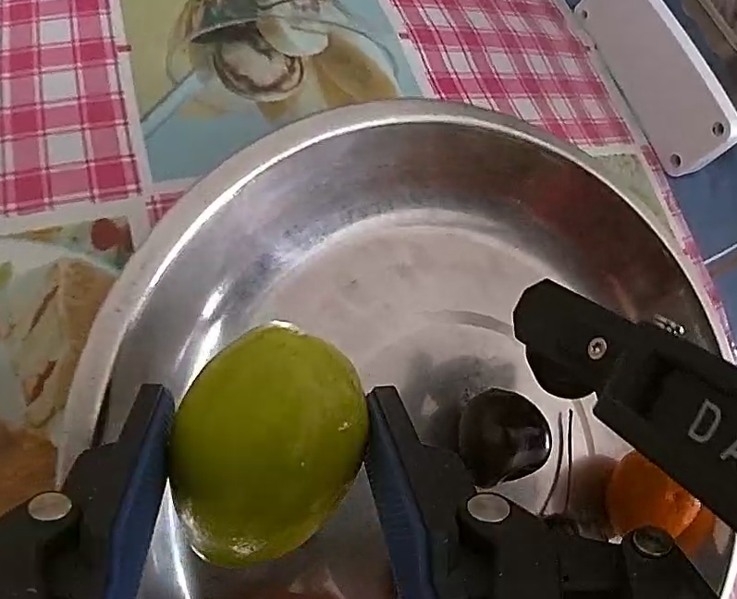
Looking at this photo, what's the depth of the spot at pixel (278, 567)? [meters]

0.142 meters.

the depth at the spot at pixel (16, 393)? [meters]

0.128 meters.

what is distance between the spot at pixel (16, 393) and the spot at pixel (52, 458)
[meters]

0.020 meters.

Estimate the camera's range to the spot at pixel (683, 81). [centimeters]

24.9 centimeters.

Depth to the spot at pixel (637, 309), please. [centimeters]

20.8 centimeters.

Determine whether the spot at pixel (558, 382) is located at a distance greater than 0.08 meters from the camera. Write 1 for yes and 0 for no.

1

